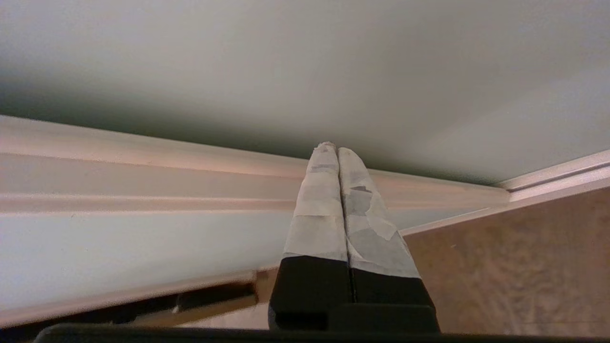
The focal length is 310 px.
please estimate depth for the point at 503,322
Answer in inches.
26.4in
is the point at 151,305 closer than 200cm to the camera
yes
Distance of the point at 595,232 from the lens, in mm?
586mm
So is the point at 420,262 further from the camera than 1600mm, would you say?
no
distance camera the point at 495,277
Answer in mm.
689mm
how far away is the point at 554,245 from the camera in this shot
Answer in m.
0.624m
